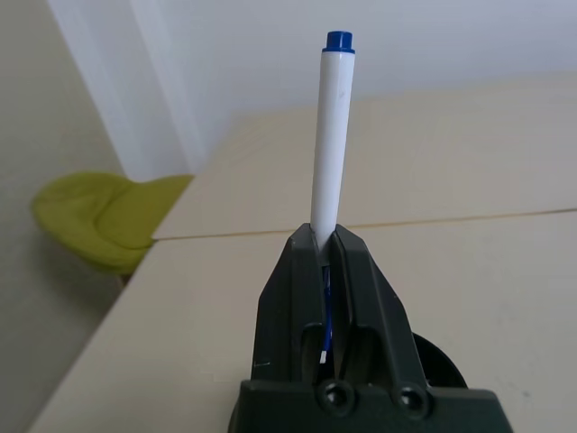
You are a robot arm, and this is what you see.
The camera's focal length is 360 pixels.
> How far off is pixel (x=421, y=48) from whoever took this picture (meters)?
Looks like 0.766 meters.
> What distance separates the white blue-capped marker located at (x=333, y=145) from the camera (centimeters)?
11.1 centimeters or so.
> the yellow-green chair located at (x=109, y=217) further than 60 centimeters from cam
Yes.
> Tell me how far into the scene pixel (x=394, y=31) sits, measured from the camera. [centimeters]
It's 75.6 centimeters away.
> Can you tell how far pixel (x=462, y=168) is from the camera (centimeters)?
Estimated at 51.0 centimeters.
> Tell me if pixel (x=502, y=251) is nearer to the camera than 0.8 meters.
Yes.
